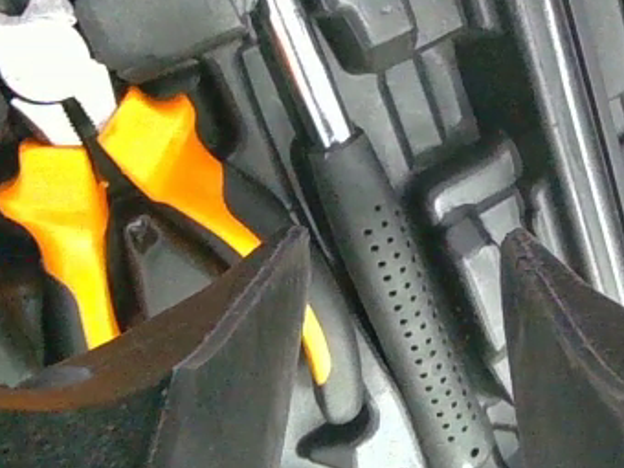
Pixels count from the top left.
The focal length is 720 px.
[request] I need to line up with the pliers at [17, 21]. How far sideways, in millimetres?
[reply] 68 mm left
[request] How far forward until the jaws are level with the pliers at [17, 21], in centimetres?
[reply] 1.8 cm
